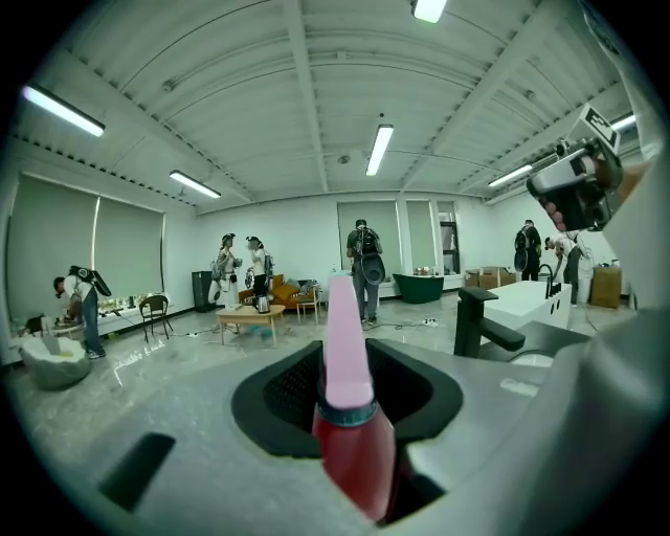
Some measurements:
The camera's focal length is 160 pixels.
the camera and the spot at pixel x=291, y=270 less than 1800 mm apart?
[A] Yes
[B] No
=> B
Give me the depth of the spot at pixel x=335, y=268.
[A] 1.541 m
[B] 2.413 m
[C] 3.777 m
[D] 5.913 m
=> C
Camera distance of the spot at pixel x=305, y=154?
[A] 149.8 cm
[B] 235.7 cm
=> B
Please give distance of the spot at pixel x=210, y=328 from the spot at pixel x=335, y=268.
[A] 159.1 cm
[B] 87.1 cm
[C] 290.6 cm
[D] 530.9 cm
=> C
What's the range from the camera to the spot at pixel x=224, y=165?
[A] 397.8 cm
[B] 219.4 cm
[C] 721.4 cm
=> B
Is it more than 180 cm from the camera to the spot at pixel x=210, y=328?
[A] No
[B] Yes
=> B
